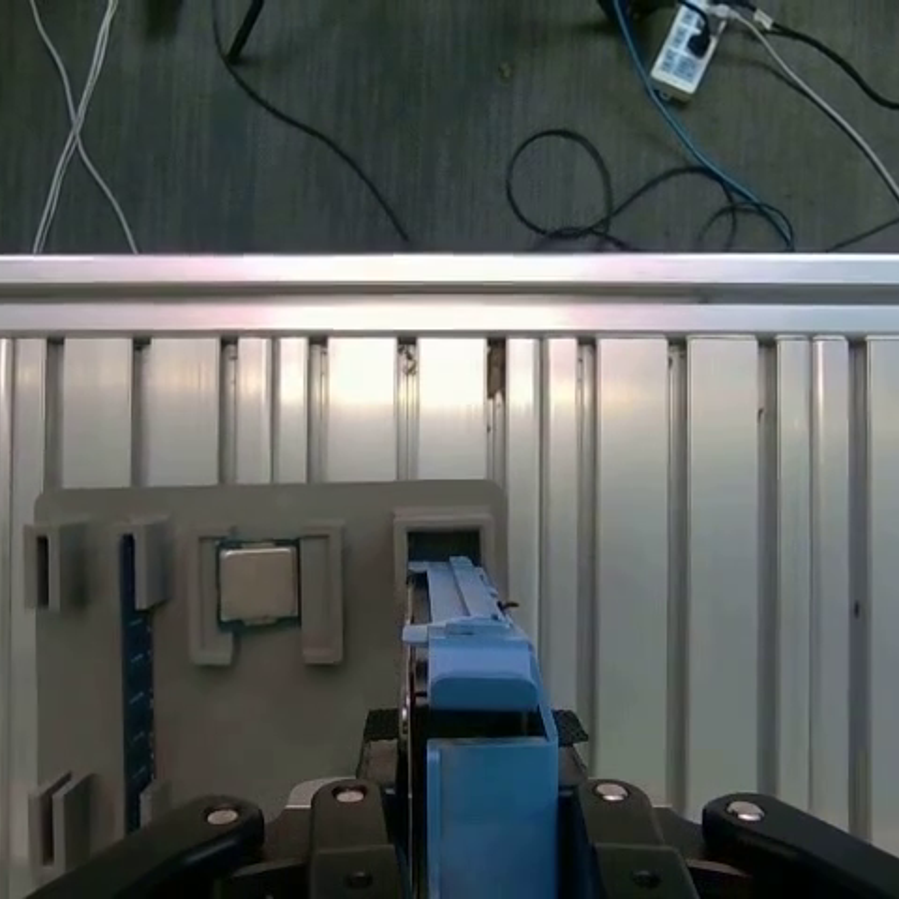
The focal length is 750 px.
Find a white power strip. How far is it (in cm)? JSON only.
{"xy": [678, 70], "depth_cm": 115.5}
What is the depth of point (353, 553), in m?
0.320
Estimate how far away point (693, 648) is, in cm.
32.8
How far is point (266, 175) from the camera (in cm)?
118.9
